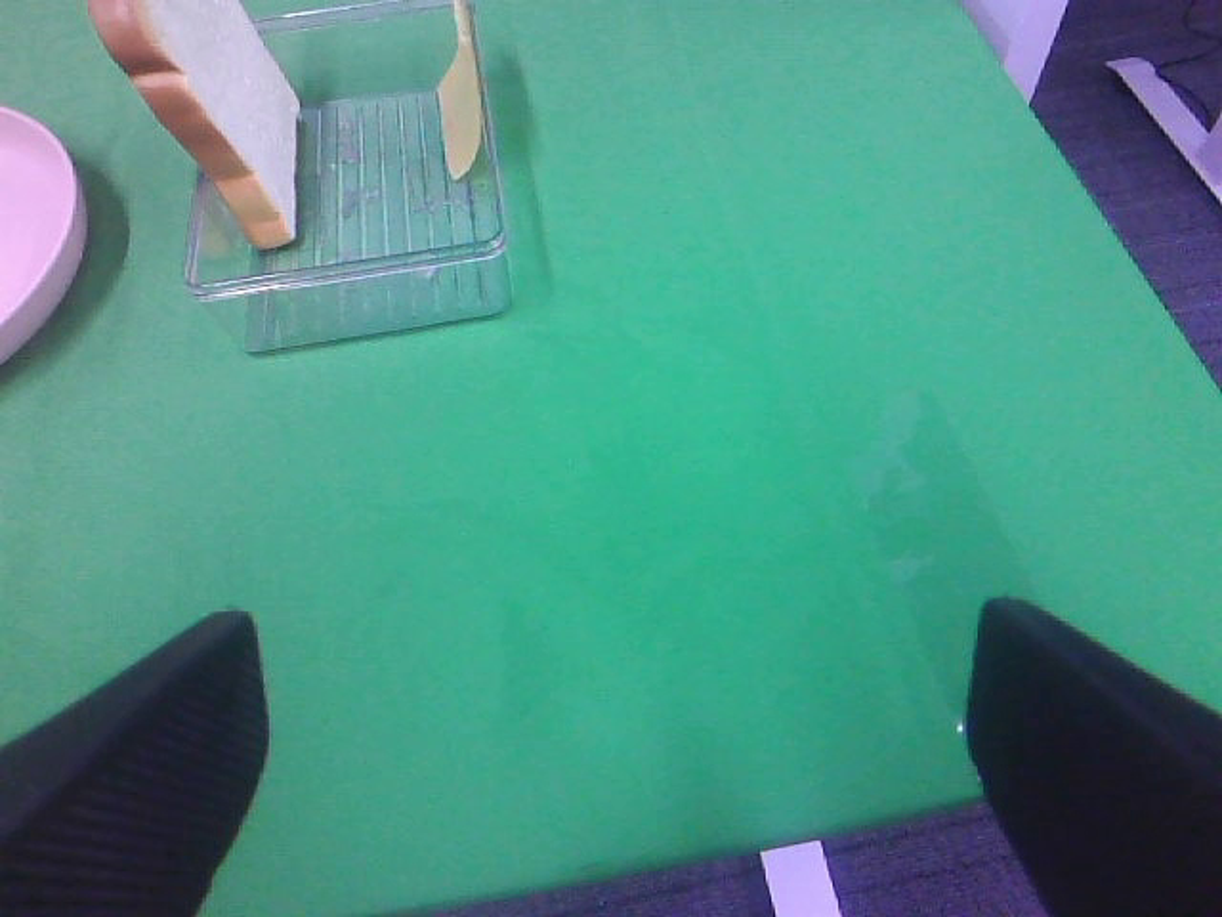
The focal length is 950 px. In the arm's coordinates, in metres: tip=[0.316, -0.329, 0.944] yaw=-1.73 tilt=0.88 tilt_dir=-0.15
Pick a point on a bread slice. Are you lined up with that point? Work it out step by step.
Bread slice: at (193, 56)
Going straight down, the gripper lands at: (606, 848)
Gap right in the image: about -0.165 m
Gap up in the image: about 0.292 m
Image right, in the arm's axes = (cos(yaw), sin(yaw)) = (cos(-1.73), sin(-1.73)) = (-0.159, -0.987)
Image up, in the arm's axes = (-sin(yaw), cos(yaw)) = (0.987, -0.159)
Move = gap right * image right + gap up * image up = -0.165 * (-0.159, -0.987) + 0.292 * (0.987, -0.159) = (0.314, 0.116) m
Goal = tip + move = (0.316, -0.329) + (0.314, 0.116) = (0.630, -0.213) m
Length of the move = sqrt(0.314^2 + 0.116^2) = 0.335 m
Lined up (within 0.02 m)? 0.335 >= 0.02, so no
